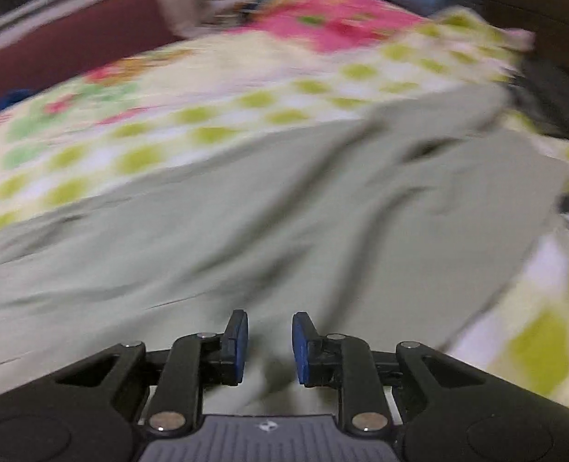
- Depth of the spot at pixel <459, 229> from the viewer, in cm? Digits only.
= 25.9
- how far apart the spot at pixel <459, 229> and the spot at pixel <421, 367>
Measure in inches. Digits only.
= 8.3
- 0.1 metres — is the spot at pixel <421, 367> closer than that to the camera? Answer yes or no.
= yes
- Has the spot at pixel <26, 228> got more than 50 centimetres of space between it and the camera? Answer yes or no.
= no
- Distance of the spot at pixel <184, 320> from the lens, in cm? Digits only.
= 20.1
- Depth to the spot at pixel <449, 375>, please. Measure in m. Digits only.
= 0.080
